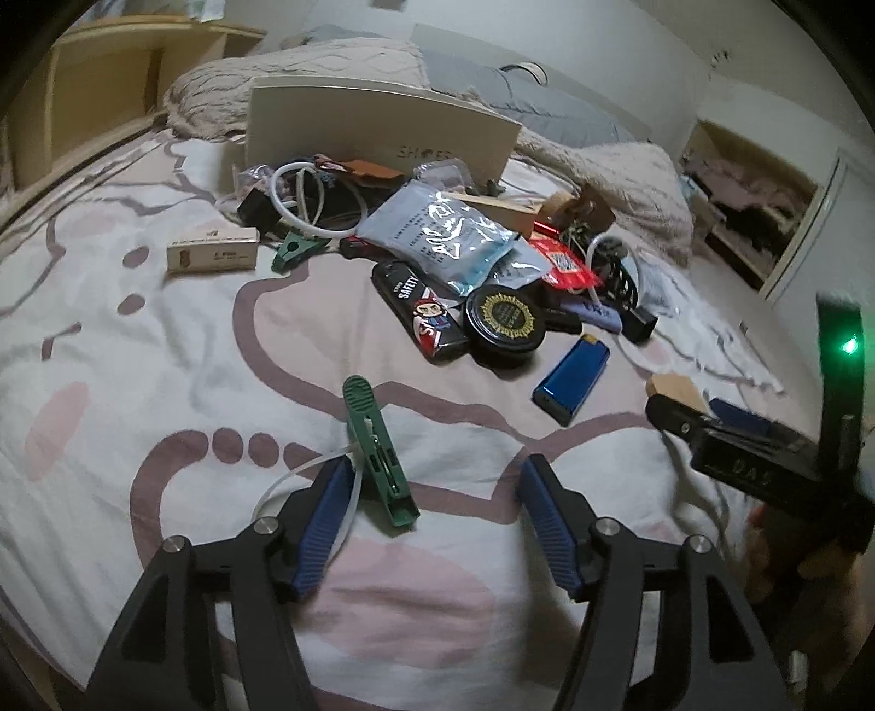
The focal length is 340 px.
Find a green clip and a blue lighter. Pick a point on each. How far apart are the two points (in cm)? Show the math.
Green clip: at (366, 420), depth ≈ 10.5 cm
Blue lighter: at (563, 391), depth ≈ 16.2 cm
Difference across the image ≈ 8.8 cm
Depth difference = 16.2 − 10.5 = 5.7 cm
Straight-line distance = √(difference across the image² + depth difference²) = √(8.8² + 5.7²) = 10.5 cm
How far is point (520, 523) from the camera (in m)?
0.105
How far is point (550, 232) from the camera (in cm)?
28.3
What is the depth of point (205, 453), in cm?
9.1
